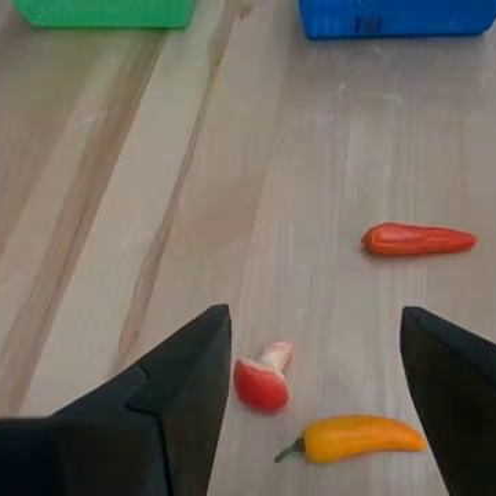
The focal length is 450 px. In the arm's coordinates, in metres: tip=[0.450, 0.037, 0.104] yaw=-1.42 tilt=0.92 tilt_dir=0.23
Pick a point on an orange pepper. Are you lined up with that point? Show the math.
Orange pepper: pixel (363, 440)
Where the gripper would land, going straight down: (319, 416)
Offset right in the image ≈ 0.018 m
Offset up in the image ≈ -0.011 m
Image right, in the arm's axes = (cos(yaw), sin(yaw)) = (cos(-1.42), sin(-1.42)) = (0.150, -0.989)
Image up, in the arm's axes = (-sin(yaw), cos(yaw)) = (0.989, 0.150)
Move = offset right × image right + offset up × image up = 0.018 × (0.150, -0.989) + (-0.011) × (0.989, 0.150) = (-0.008, -0.019) m
New position = tip + move = (0.450, 0.037) + (-0.008, -0.019) = (0.442, 0.018) m
Distance to move = √((-0.008)² + (-0.019)²) = 0.021 m
Lined up (within 0.02 m)? 0.021 ≥ 0.02, so no
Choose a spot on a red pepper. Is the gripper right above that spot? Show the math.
Red pepper: pixel (420, 240)
Where the gripper would land, going straight down: (319, 416)
Offset right in the image ≈ 0.055 m
Offset up in the image ≈ 0.083 m
Image right, in the arm's axes = (cos(yaw), sin(yaw)) = (cos(-1.42), sin(-1.42)) = (0.150, -0.989)
Image up, in the arm's axes = (-sin(yaw), cos(yaw)) = (0.989, 0.150)
Move = offset right × image right + offset up × image up = 0.055 × (0.150, -0.989) + 0.083 × (0.989, 0.150) = (0.090, -0.042) m
New position = tip + move = (0.450, 0.037) + (0.090, -0.042) = (0.540, -0.005) m
Distance to move = √(0.090² + (-0.042)²) = 0.099 m
Lined up (within 0.02 m)? 0.099 ≥ 0.02, so no
